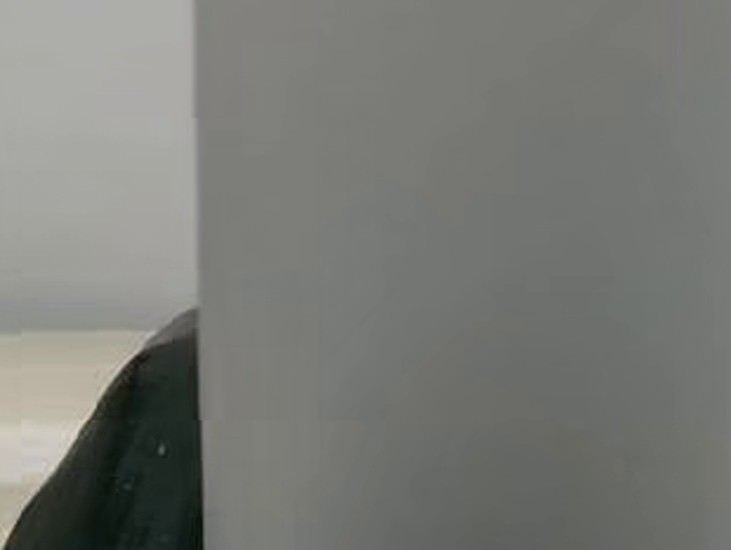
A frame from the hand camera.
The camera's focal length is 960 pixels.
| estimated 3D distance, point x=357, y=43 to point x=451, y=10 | 0.6 centimetres |
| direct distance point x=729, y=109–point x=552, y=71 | 1.2 centimetres |
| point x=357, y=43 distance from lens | 5.9 centimetres |
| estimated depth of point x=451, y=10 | 5.8 centimetres |
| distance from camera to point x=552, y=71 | 5.9 centimetres |
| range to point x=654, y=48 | 5.9 centimetres |
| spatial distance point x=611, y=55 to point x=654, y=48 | 0.3 centimetres |
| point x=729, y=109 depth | 6.1 centimetres |
